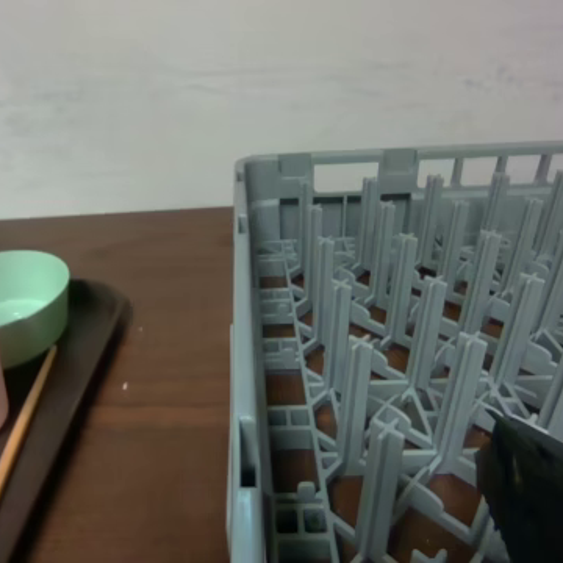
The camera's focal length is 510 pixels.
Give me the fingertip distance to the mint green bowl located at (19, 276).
The mint green bowl is located 38.4 centimetres from the end effector's fingertips.
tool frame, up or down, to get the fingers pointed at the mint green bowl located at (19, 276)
In the gripper's frame, pointing straight at the mint green bowl located at (19, 276) requires the gripper to move down.
